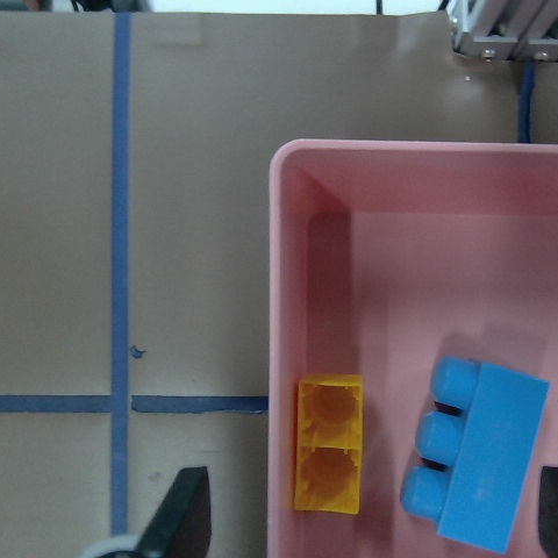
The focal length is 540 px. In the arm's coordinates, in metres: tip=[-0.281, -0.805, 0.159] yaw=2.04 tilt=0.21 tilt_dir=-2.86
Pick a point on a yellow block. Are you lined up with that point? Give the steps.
Yellow block: at (329, 398)
Spot straight below the gripper: (355, 416)
Offset right in the picture: about -0.013 m
Offset up in the picture: about 0.009 m
Picture right, in the arm's axes = (cos(yaw), sin(yaw)) = (cos(2.04), sin(2.04)) = (-0.452, 0.892)
Picture up, in the arm's axes = (-sin(yaw), cos(yaw)) = (-0.892, -0.452)
Move = offset right * picture right + offset up * picture up = -0.013 * (-0.452, 0.892) + 0.009 * (-0.892, -0.452) = (-0.002, -0.016) m
Target = tip + move = (-0.281, -0.805) + (-0.002, -0.016) = (-0.283, -0.821) m
Length of the move = sqrt((-0.002)^2 + (-0.016)^2) = 0.016 m
Lined up (within 0.02 m)? 0.016 < 0.02, so yes
